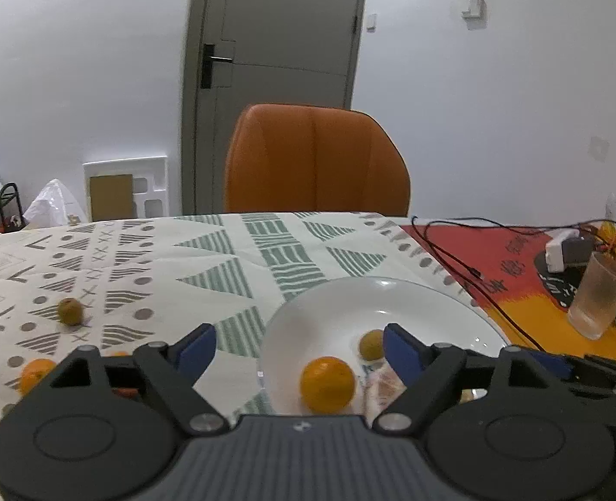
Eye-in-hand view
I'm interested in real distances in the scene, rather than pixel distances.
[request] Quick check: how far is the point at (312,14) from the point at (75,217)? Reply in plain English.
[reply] About 1544 mm apart.
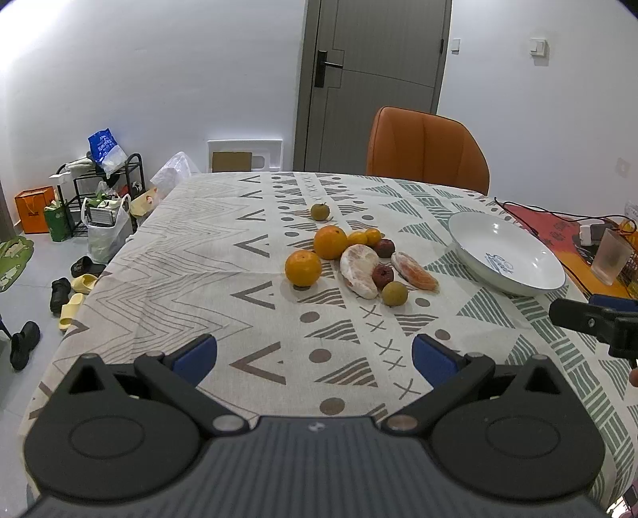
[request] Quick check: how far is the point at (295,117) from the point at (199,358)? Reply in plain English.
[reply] About 1728 mm apart.
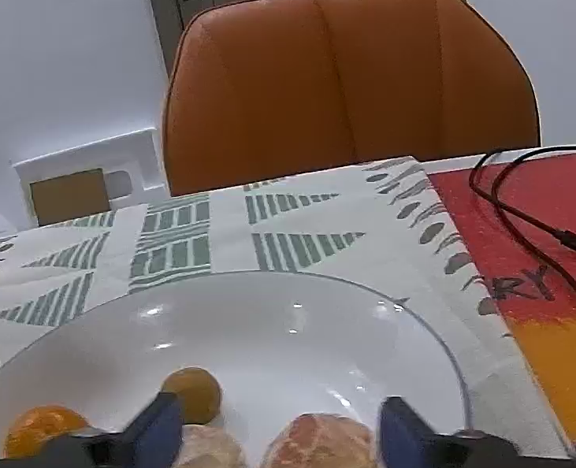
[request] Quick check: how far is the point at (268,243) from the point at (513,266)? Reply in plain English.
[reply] About 160 mm apart.
